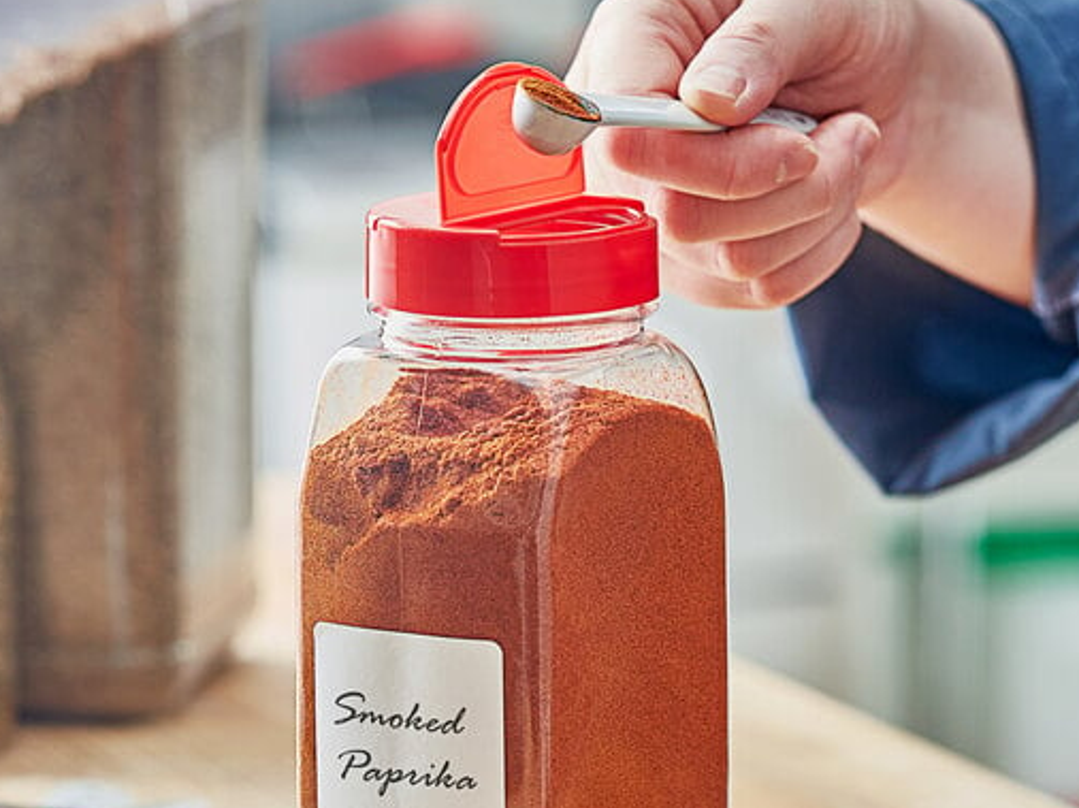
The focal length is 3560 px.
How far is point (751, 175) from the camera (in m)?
0.857
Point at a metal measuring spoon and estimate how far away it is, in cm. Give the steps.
Pixel: (591, 111)
Edge pixels: (512, 114), (815, 122)
Size in the image = sqrt((815 - 512)**2 + (122 - 114)**2) = 303 px
Physical size ~ 6.9 cm
Distance from the camera = focal length * physical size / size in the image = 3560 * 6.9 / 303 = 81.1 cm
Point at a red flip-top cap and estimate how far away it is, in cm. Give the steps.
Pixel: (508, 227)
Edge pixels: (378, 205), (655, 252)
Size in the image = sqrt((655 - 378)**2 + (252 - 205)**2) = 281 px
Physical size ~ 6.4 cm
Distance from the camera = focal length * physical size / size in the image = 3560 * 6.4 / 281 = 81.1 cm
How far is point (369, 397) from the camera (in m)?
0.816
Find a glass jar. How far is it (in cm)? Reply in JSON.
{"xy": [506, 679], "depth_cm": 79.6}
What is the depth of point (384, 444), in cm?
80.7
